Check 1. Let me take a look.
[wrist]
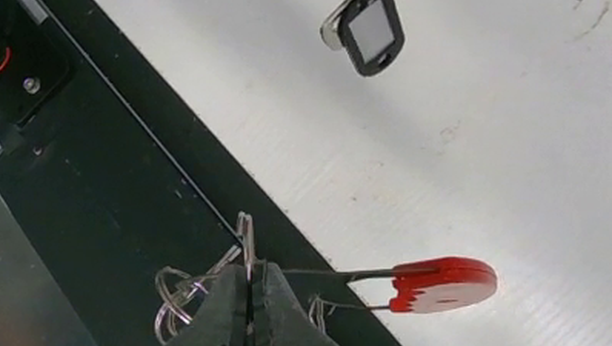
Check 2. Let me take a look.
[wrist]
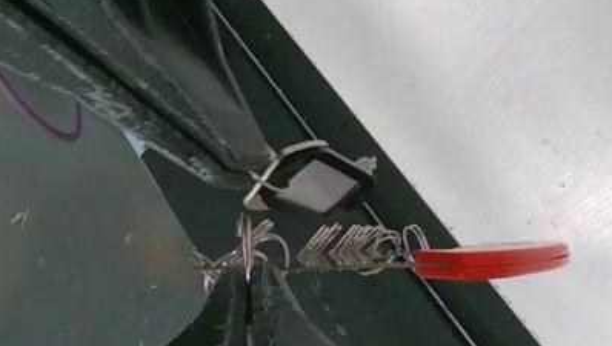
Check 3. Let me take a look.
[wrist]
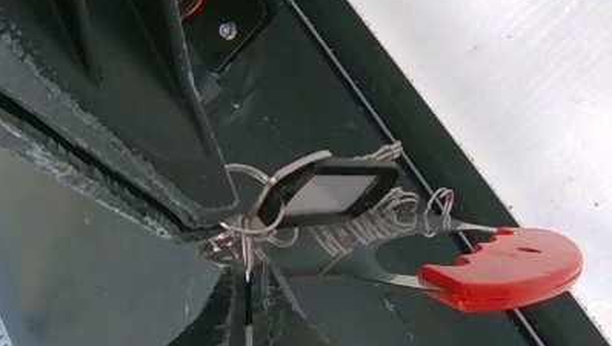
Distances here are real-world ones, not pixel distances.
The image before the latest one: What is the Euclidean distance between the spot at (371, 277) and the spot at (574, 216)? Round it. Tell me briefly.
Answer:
Best guess: 13 centimetres.
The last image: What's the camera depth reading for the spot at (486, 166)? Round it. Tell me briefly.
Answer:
Looks like 42 centimetres.
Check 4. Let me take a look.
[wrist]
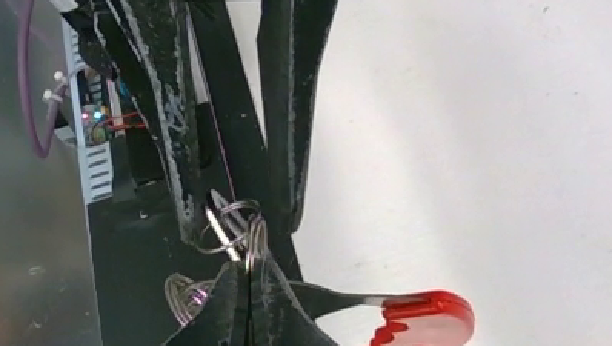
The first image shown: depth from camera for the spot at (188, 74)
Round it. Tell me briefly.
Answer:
Roughly 50 centimetres from the viewpoint.
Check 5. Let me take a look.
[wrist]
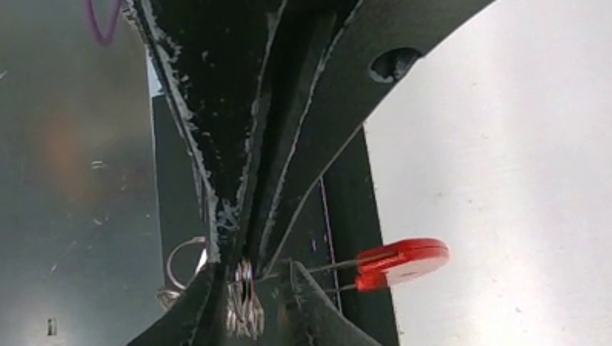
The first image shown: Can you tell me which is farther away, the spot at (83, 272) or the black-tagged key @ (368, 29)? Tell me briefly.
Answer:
The spot at (83, 272) is further.
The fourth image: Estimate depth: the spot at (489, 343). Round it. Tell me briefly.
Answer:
48 centimetres, roughly.
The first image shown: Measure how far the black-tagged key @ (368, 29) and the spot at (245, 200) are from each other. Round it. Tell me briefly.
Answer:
Estimated: 26 centimetres.
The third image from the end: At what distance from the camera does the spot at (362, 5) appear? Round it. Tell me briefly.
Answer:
Looks like 46 centimetres.
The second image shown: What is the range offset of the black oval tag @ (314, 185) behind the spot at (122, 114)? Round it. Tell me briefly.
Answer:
By about 3 centimetres.
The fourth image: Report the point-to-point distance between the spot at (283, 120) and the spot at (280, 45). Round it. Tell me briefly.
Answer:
My estimate is 2 centimetres.
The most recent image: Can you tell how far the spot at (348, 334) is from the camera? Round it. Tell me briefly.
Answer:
Maybe 10 centimetres.
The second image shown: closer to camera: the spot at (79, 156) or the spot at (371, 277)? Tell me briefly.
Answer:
The spot at (371, 277) is the nearer one.
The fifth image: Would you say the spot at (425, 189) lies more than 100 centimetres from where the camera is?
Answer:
nope
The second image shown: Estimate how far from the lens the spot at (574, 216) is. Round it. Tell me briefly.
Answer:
It's 40 centimetres away.
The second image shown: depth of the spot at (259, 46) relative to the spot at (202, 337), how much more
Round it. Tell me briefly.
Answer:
by 42 centimetres
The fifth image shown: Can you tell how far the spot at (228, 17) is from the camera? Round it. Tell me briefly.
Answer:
Looks like 9 centimetres.
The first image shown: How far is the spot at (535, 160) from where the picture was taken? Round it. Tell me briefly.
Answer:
Somewhere near 42 centimetres.
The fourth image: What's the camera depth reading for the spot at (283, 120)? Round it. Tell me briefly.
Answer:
That's 17 centimetres.
